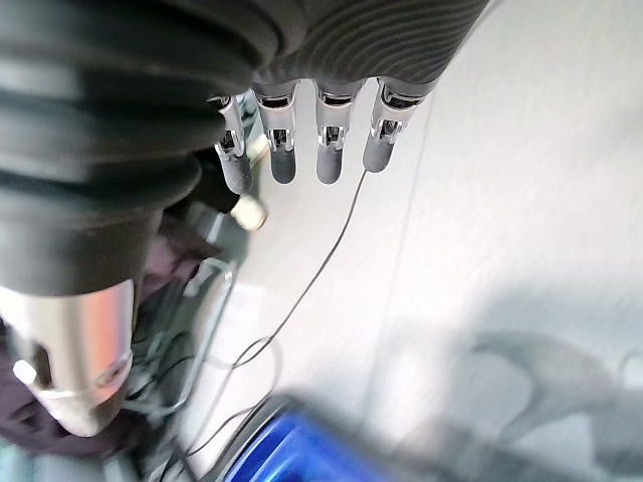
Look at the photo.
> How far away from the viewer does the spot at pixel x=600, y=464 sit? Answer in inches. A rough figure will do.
6 in
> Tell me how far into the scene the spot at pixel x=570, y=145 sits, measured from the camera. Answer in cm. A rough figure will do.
21 cm
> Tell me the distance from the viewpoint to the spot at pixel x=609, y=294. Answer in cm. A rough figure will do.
17 cm
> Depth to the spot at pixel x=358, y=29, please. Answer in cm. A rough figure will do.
7 cm
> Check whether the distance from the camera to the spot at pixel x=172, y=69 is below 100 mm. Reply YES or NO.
YES
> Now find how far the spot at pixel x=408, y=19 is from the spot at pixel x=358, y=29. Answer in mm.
10 mm
